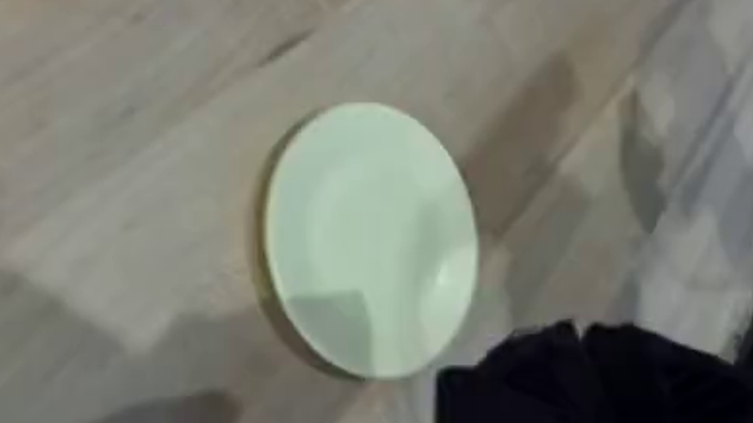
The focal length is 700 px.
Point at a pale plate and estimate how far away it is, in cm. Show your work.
Position in the image: (371, 223)
Edge pixels: (371, 103), (371, 375)
Span in the image = 375 - 103 = 272 px
True span ≈ 11.6 cm
Distance = focal length · true span / span in the image = 700 · 11.6 / 272 = 29.9 cm
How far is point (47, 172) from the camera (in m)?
0.22
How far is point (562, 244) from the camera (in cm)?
40.2
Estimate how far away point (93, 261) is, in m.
0.22
